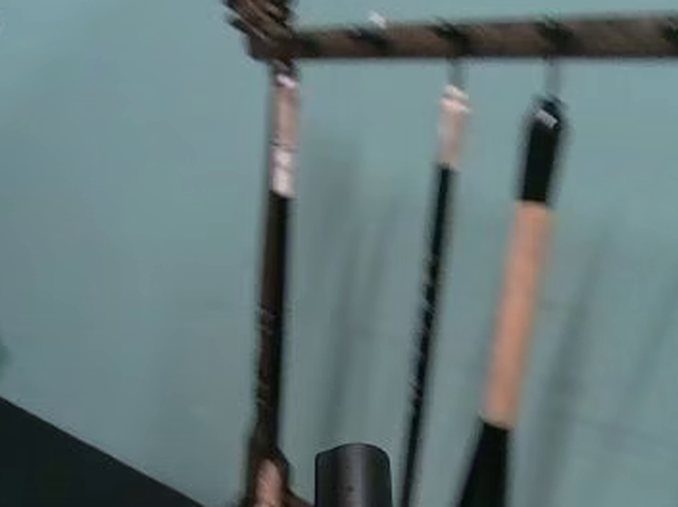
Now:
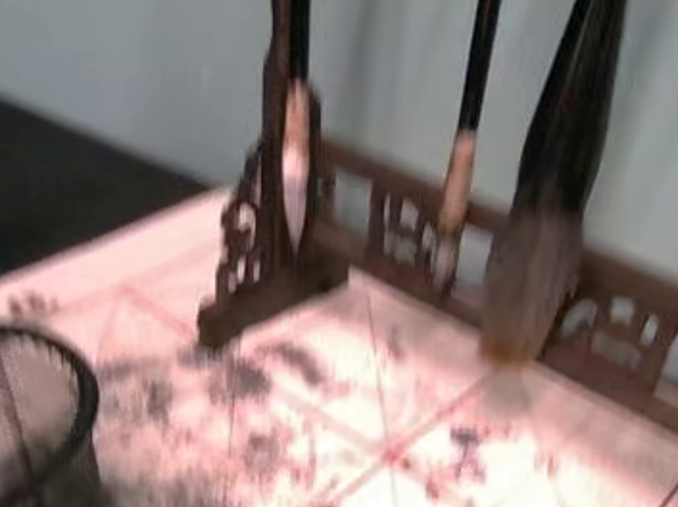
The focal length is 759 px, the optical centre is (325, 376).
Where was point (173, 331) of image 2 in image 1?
out of view
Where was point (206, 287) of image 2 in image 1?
out of view
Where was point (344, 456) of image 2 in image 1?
out of view
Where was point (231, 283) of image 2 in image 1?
out of view
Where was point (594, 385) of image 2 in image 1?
out of view
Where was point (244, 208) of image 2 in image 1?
out of view
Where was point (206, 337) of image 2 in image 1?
out of view
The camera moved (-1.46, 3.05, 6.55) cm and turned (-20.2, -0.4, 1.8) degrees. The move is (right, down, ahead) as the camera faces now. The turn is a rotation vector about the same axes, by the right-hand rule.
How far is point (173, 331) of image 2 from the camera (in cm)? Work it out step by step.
In image 1: out of view, so can't triangulate
Depth by eye ≈ 41.1 cm
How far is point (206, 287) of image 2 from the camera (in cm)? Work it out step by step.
In image 1: out of view, so can't triangulate
Depth by eye ≈ 44.6 cm
